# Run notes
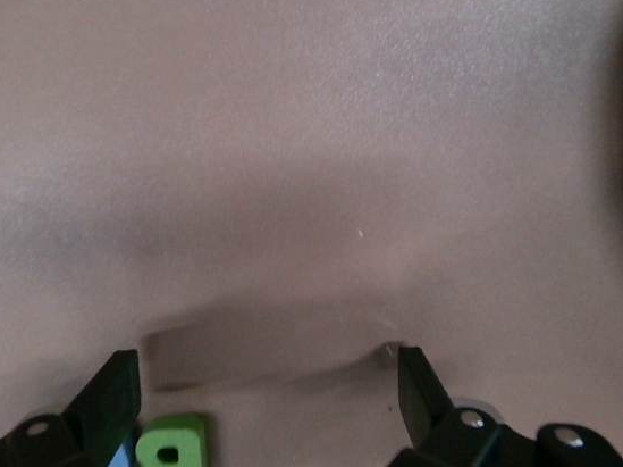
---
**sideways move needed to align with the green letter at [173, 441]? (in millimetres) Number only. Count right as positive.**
-32

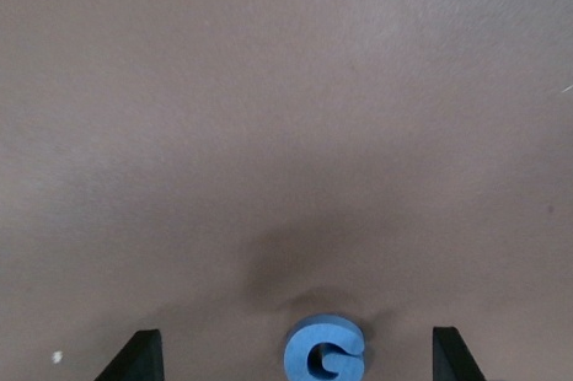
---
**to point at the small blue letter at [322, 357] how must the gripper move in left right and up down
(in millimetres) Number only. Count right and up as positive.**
(9, -17)

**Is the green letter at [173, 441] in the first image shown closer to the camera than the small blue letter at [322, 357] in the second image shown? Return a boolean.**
true

